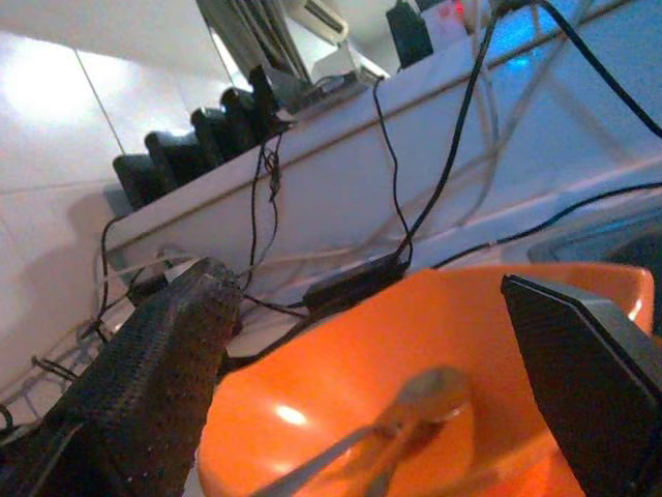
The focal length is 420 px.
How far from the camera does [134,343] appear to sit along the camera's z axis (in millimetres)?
68

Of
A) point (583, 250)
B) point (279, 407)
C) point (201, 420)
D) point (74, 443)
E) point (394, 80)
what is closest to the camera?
point (74, 443)

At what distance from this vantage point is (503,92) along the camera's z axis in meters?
0.461

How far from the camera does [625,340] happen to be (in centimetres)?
6.5

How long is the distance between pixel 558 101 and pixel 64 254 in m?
0.722

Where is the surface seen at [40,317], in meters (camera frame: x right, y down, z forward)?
(-0.415, 0.099, 0.604)

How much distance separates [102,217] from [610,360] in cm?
82.3

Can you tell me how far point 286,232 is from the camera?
60.1 cm

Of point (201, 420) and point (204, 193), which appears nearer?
point (201, 420)

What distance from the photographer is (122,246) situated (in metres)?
0.727

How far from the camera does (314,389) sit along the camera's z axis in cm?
25.6

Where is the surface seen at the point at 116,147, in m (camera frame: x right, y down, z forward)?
(-0.421, -0.201, 0.828)

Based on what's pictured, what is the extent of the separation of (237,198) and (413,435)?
466mm

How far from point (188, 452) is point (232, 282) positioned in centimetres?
4.1

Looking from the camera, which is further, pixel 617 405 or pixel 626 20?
pixel 626 20

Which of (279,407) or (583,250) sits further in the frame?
(583,250)

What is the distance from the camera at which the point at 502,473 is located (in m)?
0.117

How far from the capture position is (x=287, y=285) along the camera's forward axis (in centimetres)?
62.5

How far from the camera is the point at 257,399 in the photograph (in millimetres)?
242

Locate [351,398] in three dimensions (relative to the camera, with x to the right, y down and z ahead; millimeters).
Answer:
(13, 91, 254)

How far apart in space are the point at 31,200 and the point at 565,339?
770 mm

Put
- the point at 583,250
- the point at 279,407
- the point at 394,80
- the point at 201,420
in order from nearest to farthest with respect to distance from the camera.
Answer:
the point at 201,420
the point at 279,407
the point at 583,250
the point at 394,80

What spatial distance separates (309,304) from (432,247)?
175mm
